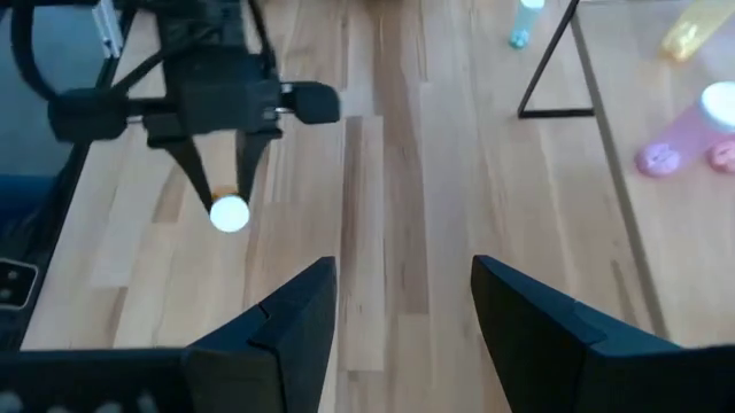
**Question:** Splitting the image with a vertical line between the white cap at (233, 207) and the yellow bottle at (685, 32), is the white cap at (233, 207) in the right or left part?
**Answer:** left

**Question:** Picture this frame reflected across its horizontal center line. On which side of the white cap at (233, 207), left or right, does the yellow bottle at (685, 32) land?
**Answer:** right

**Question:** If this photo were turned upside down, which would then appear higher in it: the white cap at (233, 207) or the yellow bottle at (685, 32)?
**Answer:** the white cap

